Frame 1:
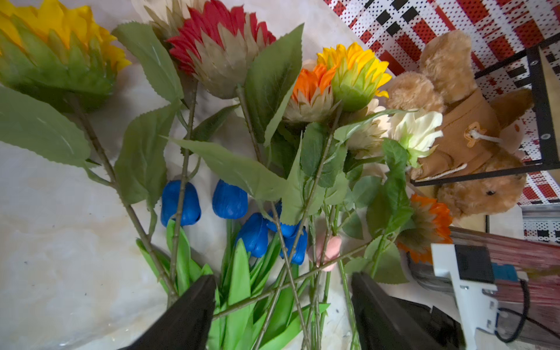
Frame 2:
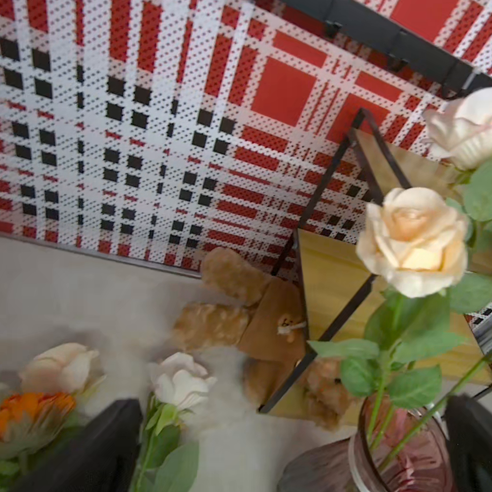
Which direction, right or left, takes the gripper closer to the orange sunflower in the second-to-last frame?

Right

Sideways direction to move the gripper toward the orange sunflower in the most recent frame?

Left

